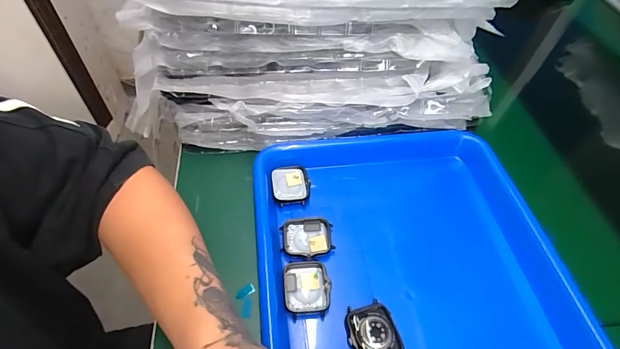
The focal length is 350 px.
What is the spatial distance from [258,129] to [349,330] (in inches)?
8.52

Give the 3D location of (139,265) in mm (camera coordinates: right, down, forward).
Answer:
(-123, 65, 241)

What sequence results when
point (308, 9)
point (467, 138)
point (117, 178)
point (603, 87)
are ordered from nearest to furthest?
point (117, 178), point (308, 9), point (467, 138), point (603, 87)

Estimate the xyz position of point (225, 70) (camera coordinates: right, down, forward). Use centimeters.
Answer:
(-8.6, -10.5, 35.0)

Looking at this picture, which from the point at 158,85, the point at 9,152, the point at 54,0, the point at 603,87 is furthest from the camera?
the point at 54,0

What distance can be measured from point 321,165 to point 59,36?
3.648 ft

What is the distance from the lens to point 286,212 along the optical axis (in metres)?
0.36

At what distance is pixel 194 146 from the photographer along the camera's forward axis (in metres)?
0.38

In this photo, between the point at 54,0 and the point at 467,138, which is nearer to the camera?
the point at 467,138

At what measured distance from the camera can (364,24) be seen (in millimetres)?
328

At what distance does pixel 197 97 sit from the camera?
0.35 m

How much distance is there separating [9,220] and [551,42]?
965mm

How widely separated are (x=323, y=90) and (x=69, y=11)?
1190 mm

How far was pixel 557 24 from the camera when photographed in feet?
2.48

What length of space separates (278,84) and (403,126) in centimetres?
14.7

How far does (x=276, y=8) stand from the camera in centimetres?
30.8

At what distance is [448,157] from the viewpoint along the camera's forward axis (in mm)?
390

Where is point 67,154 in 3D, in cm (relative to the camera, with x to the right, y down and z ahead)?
(-19.0, -1.6, 26.0)

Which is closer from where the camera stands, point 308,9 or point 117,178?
point 117,178

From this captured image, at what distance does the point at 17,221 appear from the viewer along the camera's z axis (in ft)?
0.78

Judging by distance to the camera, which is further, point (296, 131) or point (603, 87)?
point (603, 87)

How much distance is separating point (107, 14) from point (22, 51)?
0.34 metres

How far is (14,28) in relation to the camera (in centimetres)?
98.0
